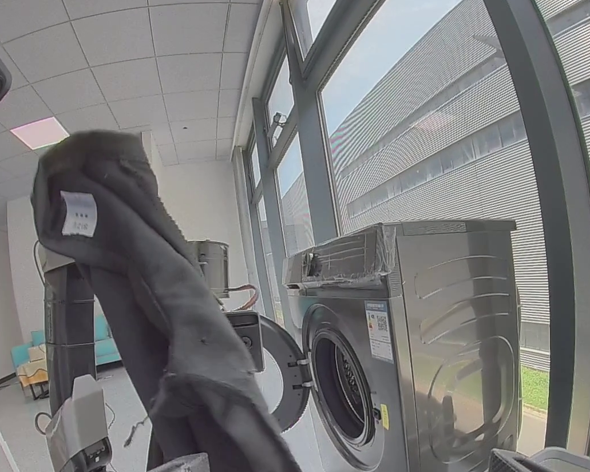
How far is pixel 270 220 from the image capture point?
3.919m

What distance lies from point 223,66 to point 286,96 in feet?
3.000

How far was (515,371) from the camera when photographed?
561 millimetres

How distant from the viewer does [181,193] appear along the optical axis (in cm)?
528.3

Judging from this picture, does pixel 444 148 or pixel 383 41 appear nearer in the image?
pixel 444 148

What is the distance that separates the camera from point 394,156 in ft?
4.511

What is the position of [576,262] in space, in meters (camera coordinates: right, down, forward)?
(0.608, 0.022, 0.472)

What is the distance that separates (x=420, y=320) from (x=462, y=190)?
2.233 ft

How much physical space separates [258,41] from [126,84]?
1510 mm

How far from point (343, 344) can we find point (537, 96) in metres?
0.756

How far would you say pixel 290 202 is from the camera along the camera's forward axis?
3.335 metres

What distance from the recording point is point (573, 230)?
0.482m

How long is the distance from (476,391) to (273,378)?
0.687 metres

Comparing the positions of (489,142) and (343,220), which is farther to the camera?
(343,220)

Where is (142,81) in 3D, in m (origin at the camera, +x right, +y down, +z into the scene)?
(-1.713, -1.760, 3.130)

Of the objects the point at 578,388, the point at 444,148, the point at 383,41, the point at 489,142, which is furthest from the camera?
the point at 383,41

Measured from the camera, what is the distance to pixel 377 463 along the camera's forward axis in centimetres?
54.1

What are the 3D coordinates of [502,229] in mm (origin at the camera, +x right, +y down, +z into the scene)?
(485, -37, 607)

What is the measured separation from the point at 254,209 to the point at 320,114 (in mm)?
3096

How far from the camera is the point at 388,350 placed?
48.6 centimetres

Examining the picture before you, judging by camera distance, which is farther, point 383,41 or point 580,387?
point 383,41

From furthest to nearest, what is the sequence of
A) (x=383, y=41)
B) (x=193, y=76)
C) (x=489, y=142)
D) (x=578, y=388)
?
(x=193, y=76) → (x=383, y=41) → (x=489, y=142) → (x=578, y=388)

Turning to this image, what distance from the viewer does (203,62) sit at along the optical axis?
10.139ft
